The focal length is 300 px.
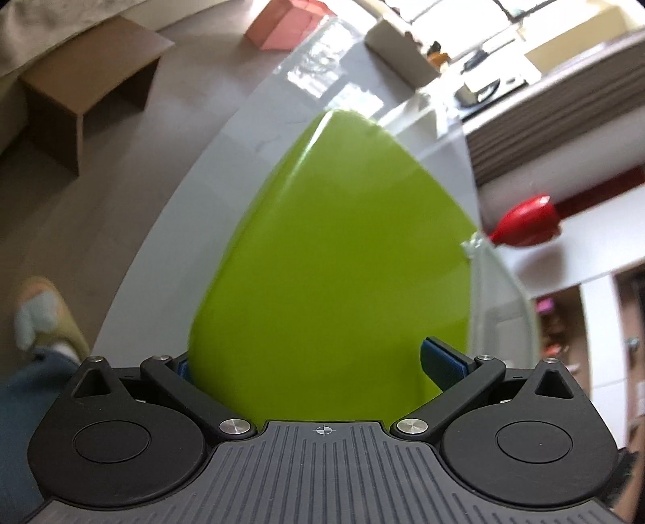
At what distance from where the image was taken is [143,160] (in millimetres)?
590

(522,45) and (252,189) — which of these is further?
(522,45)

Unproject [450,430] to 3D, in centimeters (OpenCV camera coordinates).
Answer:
(2.9, 3.7, 5.6)

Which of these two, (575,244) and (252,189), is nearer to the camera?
(252,189)

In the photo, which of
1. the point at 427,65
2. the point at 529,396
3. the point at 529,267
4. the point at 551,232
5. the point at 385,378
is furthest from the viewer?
the point at 529,267

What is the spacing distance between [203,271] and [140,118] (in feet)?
2.114

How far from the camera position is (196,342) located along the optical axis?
0.104 meters

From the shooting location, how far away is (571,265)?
4.044 feet

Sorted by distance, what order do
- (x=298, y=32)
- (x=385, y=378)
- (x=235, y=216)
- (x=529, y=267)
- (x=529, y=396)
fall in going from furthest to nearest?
(x=529, y=267) > (x=298, y=32) > (x=235, y=216) > (x=385, y=378) > (x=529, y=396)

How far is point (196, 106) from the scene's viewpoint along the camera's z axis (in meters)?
0.722

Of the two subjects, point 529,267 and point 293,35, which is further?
point 529,267

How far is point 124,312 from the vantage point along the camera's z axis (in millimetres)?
188

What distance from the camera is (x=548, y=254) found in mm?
1389

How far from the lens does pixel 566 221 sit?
1.345 m

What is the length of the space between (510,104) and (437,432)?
1967mm

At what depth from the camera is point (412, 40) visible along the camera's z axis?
1.976 ft

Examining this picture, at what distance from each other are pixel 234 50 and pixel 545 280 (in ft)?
6.126

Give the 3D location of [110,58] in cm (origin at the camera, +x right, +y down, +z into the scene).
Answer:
(-41.7, -40.8, 37.3)

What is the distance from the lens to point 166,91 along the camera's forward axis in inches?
26.38

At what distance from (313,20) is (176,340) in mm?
1302

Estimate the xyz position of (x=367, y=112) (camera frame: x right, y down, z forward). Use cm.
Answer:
(8.1, -27.8, 49.6)

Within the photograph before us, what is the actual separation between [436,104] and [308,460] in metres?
1.018

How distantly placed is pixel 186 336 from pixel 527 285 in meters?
1.780
